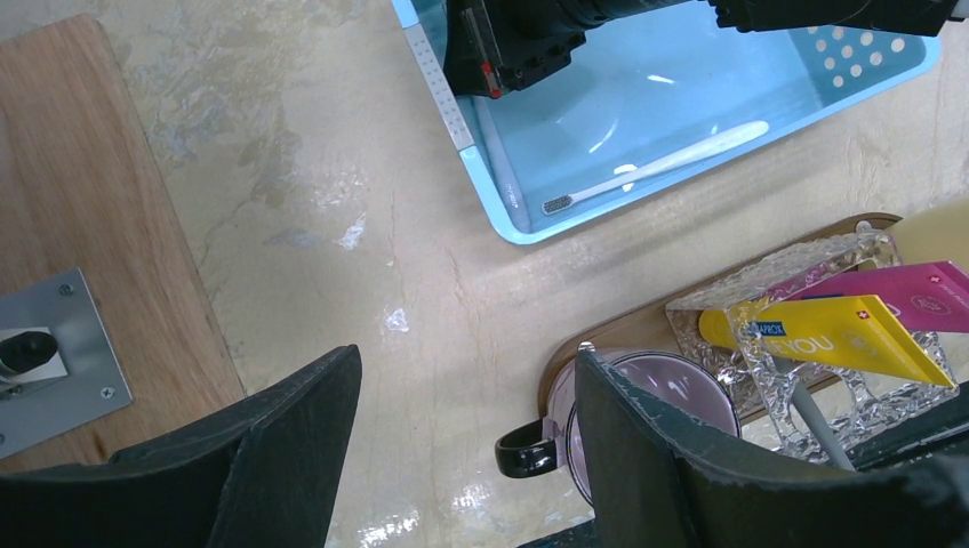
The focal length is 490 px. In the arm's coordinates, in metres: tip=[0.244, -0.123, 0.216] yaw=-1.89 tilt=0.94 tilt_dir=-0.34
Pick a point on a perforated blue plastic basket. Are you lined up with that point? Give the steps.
Perforated blue plastic basket: at (671, 79)
Going straight down, the gripper lands at: (470, 339)
Offset right in the picture ≈ 0.150 m
Offset up in the picture ≈ 0.198 m
Picture right, in the arm's axes = (cos(yaw), sin(yaw)) = (cos(-1.89), sin(-1.89)) = (-0.314, -0.949)
Picture up, in the arm's axes = (-sin(yaw), cos(yaw)) = (0.949, -0.314)
Move = offset right × picture right + offset up × picture up = 0.150 × (-0.314, -0.949) + 0.198 × (0.949, -0.314) = (0.141, -0.205) m
New position = tip + move = (0.244, -0.123) + (0.141, -0.205) = (0.385, -0.328) m
Length of the move = √(0.141² + (-0.205)²) = 0.249 m
Lined up (within 0.02 m)? 0.249 ≥ 0.02, so no
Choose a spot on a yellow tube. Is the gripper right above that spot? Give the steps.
Yellow tube: at (842, 331)
Going straight down, the gripper lands at: (470, 339)
Offset right in the picture ≈ 0.161 m
Offset up in the picture ≈ 0.008 m
Picture right, in the arm's axes = (cos(yaw), sin(yaw)) = (cos(-1.89), sin(-1.89)) = (-0.314, -0.949)
Picture up, in the arm's axes = (-sin(yaw), cos(yaw)) = (0.949, -0.314)
Move = offset right × picture right + offset up × picture up = 0.161 × (-0.314, -0.949) + 0.008 × (0.949, -0.314) = (-0.043, -0.155) m
New position = tip + move = (0.244, -0.123) + (-0.043, -0.155) = (0.201, -0.278) m
Length of the move = √((-0.043)² + (-0.155)²) = 0.161 m
Lined up (within 0.02 m)? 0.161 ≥ 0.02, so no
